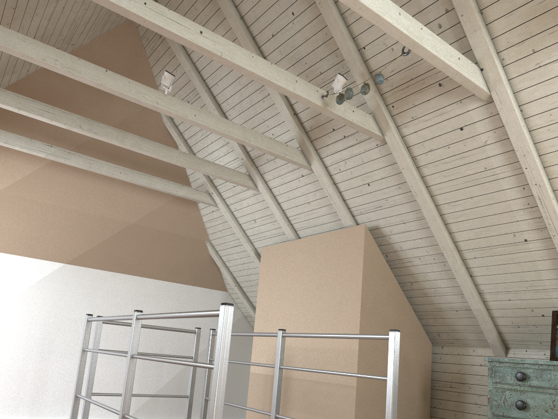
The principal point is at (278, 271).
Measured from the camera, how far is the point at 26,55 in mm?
2100

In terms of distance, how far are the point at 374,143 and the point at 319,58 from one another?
1.79ft

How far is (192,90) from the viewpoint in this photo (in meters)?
3.39

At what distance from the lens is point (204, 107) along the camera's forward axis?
135 inches

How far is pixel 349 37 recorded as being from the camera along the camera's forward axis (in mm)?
2367

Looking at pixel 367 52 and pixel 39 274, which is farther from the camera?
pixel 39 274

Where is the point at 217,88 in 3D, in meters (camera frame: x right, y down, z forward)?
(-0.41, -1.23, 3.21)

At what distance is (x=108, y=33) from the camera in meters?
3.30

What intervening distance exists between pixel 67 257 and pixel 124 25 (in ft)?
6.11

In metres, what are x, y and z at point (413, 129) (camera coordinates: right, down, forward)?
(0.69, -0.74, 2.47)

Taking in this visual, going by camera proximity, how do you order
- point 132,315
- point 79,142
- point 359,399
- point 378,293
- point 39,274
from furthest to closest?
point 39,274 → point 79,142 → point 378,293 → point 359,399 → point 132,315

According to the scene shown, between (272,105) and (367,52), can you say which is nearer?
(367,52)

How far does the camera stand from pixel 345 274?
3.07 metres

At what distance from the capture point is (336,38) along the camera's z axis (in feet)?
7.86

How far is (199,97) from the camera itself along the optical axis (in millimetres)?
3390

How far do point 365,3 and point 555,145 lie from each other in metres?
1.08

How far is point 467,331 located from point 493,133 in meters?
1.37

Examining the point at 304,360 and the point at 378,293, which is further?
the point at 304,360

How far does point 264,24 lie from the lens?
8.75ft

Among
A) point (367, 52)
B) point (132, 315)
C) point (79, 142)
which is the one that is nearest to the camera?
point (132, 315)

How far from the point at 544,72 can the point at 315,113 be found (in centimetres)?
123

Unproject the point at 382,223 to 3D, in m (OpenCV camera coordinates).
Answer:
(0.65, -0.30, 3.00)

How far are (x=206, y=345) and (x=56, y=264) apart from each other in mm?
1569
